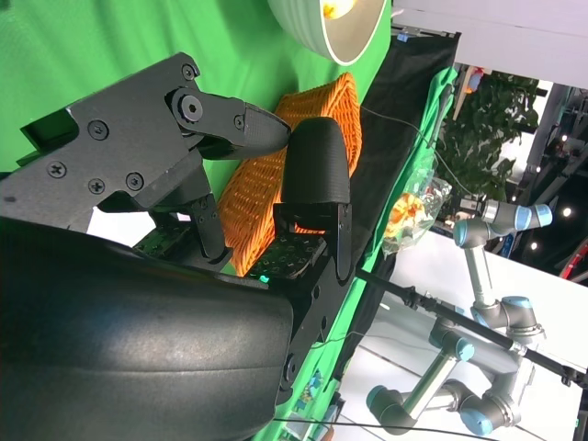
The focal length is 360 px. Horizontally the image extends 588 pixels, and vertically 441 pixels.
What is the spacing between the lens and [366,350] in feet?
5.426

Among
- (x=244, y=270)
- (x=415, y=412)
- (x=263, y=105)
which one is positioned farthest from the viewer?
(x=415, y=412)

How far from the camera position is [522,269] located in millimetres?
1675

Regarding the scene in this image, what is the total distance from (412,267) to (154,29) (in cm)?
168.4

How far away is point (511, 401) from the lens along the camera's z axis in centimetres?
132.8

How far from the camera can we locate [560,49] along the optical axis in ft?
6.205

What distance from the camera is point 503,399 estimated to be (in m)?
1.330

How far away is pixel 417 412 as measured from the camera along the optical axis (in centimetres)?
120.7

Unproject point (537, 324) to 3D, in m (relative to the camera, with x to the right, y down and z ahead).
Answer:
(0.953, 0.418, 1.406)

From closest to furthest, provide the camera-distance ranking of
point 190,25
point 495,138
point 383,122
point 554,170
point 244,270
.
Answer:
point 190,25
point 244,270
point 383,122
point 495,138
point 554,170

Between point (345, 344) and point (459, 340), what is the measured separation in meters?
0.442

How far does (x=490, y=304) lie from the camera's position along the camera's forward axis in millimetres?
1413

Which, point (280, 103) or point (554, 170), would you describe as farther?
point (554, 170)

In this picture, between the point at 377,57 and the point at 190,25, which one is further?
the point at 377,57

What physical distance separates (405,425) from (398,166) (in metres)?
0.867

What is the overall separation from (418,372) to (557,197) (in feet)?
13.180

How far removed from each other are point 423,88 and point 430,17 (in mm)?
1318

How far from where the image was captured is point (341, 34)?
404 millimetres

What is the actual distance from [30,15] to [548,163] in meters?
5.495

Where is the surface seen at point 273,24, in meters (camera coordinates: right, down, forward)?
(-0.028, -0.216, 0.391)

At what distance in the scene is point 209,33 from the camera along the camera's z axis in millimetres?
314

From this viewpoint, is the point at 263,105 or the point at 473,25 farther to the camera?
the point at 473,25

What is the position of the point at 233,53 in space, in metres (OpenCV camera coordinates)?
(-0.064, -0.165, 0.351)
